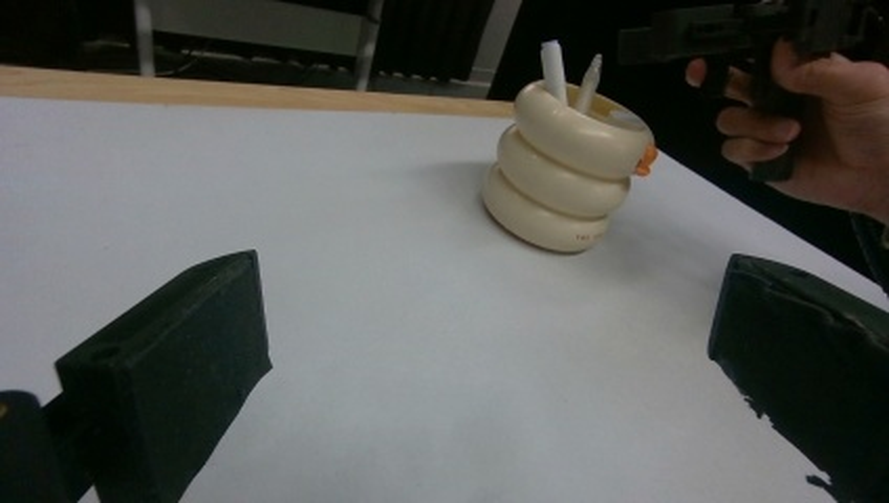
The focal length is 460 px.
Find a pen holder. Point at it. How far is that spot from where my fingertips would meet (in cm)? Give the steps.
Where the fingertips would meet: pixel (486, 278), depth ≈ 11.2 cm
Pen holder: pixel (573, 154), depth ≈ 28.8 cm
Forward = object depth − fingertip depth = 28.8 − 11.2 = 17.6 cm
Right of the fingertips ≈ 7.2 cm
Down from the fingertips ≈ -6.9 cm
Distance = √(forward² + right² + down²) = √(17.6² + 7.2² + (-6.9)²) = 20.2 cm
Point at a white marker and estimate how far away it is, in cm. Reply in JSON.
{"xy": [550, 51], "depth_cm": 28.8}
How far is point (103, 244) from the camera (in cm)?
21.4
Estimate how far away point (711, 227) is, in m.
0.48
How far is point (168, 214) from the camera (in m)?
0.24
